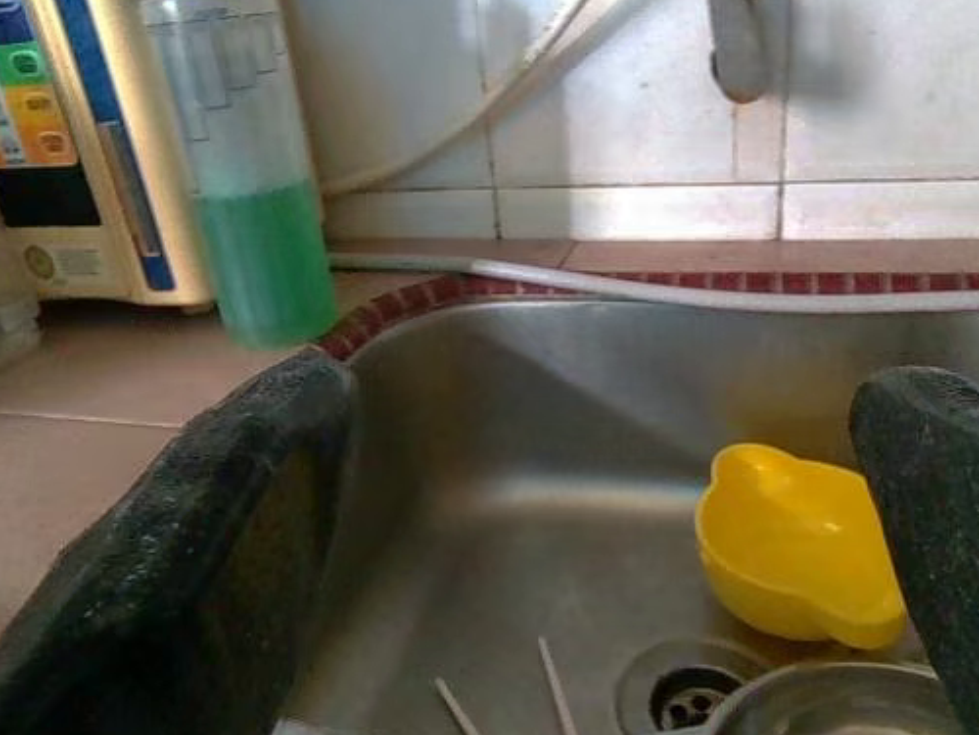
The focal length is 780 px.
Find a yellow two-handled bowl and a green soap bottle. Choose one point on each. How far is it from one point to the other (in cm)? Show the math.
Yellow two-handled bowl: at (793, 545), depth: about 42.5 cm
Green soap bottle: at (218, 36), depth: about 34.7 cm
Gap across the image: about 37.5 cm
Depth gap = 42.5 - 34.7 = 7.8 cm
Straight-line distance = sqrt(gap across the image^2 + depth gap^2) = sqrt(37.5^2 + 7.8^2) = 38.3 cm
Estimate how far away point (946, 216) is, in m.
0.481
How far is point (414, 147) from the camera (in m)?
0.540
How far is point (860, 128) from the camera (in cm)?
47.3
